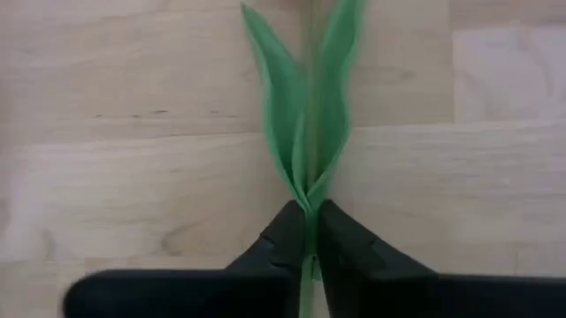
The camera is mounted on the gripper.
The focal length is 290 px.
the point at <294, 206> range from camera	9.6 cm
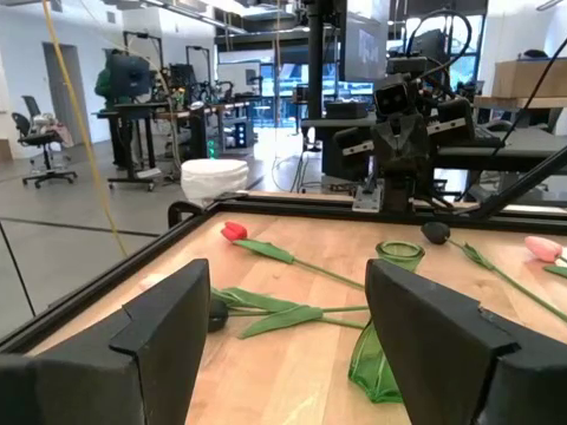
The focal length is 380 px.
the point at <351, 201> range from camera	82.9 cm
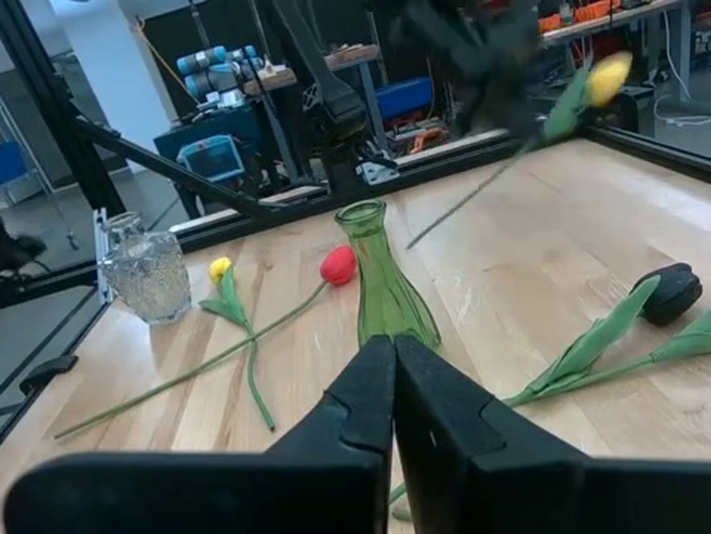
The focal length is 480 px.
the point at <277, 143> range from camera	268.4 cm
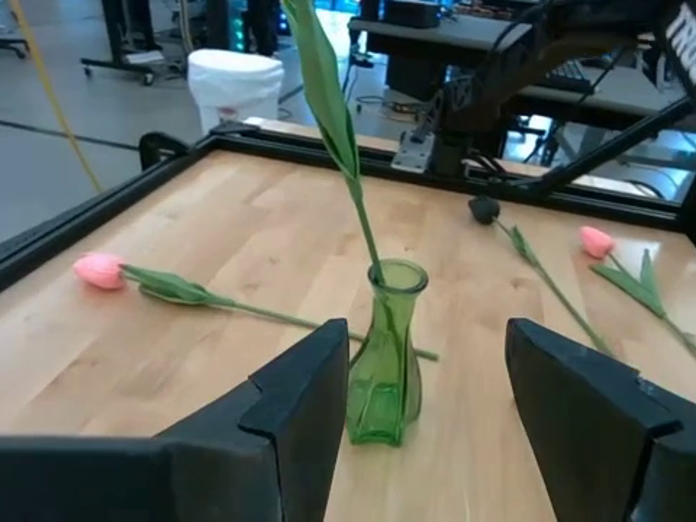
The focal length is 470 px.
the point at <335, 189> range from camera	68.1 cm
